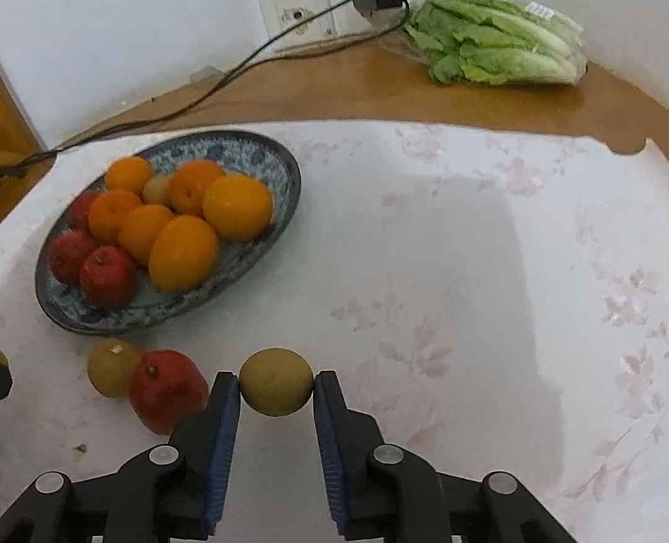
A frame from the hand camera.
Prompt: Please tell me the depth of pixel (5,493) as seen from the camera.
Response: Looks like 4.3 inches.

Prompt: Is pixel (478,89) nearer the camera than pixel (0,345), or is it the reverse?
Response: Looks like pixel (0,345).

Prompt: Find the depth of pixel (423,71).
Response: Its depth is about 13.9 inches.

